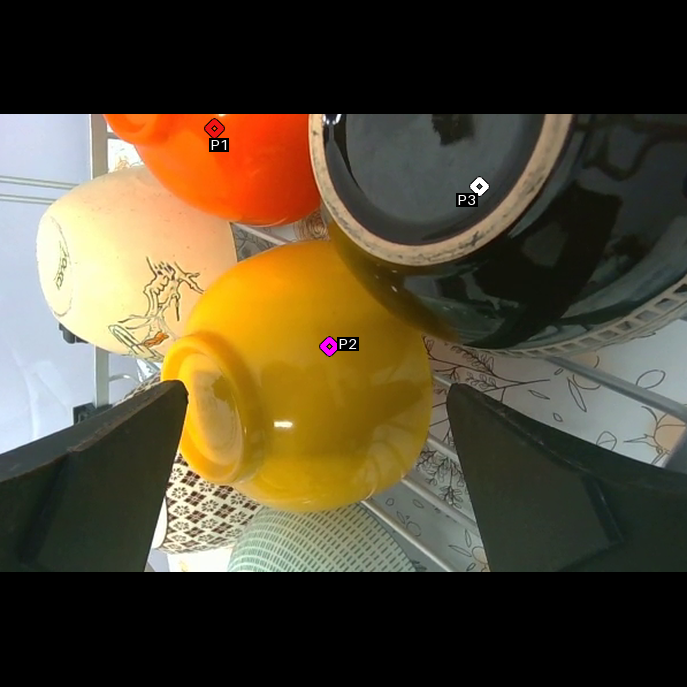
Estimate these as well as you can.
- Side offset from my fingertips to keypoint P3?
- Right 0.028 m
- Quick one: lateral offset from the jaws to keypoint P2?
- Right 0.004 m
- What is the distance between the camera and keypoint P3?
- 0.074 m
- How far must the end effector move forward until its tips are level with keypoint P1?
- 0.058 m
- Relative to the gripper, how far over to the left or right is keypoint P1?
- Left 0.032 m
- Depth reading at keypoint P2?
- 0.137 m
